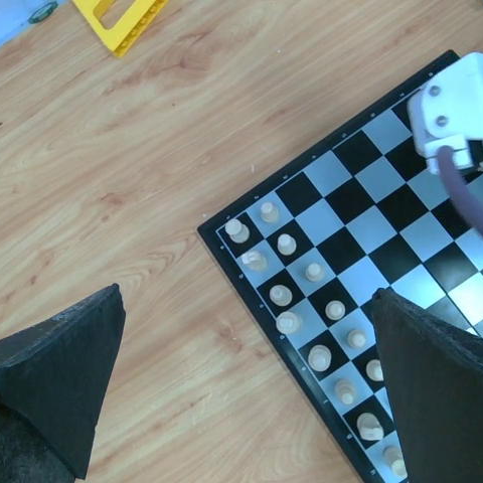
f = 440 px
Q1. What's the forward offset of the board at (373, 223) from the fingertips along the tool axis?
A: 0.350 metres B: 0.170 metres C: 0.083 metres
A1. B

Q2. Would the gripper have to move left or right to meet the board?
A: left B: right
A2. B

